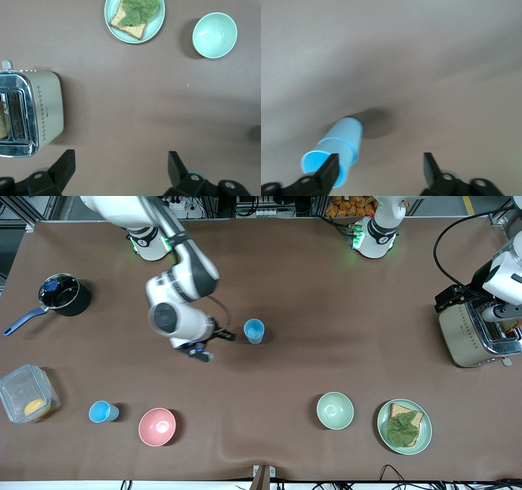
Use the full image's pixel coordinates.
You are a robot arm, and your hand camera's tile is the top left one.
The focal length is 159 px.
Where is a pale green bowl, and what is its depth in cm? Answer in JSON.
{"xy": [214, 35], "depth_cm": 53.2}
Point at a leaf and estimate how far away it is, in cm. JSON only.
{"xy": [135, 19], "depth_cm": 50.2}
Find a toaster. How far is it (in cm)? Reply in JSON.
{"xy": [28, 112], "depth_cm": 43.3}
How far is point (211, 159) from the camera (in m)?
0.618
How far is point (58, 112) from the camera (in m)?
0.558
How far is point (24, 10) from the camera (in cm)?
55.7
